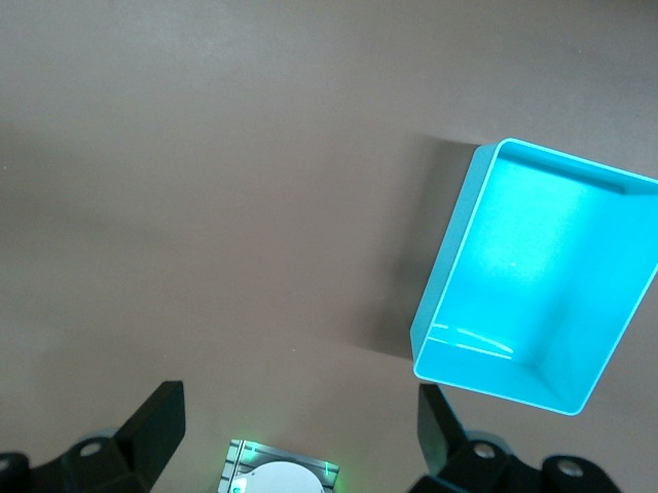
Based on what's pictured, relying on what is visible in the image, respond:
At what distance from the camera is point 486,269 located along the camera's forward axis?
1.936ft

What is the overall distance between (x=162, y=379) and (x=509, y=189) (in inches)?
24.33

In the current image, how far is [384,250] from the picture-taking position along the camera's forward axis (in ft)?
1.924

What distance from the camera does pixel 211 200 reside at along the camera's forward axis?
57.2 cm

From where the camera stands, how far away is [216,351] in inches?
25.24

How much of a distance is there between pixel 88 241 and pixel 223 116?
0.281 metres

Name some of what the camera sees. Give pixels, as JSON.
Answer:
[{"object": "bin", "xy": [447, 298]}]

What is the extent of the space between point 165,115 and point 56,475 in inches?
20.68

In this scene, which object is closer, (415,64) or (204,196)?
(415,64)

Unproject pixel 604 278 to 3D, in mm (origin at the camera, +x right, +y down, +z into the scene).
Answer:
(376, 42, 543)

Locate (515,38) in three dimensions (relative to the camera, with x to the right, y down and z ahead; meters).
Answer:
(0.236, -0.268, 0.504)

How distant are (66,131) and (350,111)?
1.298ft

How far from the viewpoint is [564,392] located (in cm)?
56.2

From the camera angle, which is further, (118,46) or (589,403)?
(589,403)

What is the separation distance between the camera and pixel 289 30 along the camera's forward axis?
1.665 feet

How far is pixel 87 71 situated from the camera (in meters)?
0.527

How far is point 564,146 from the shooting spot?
539mm

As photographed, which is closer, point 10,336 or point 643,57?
point 643,57
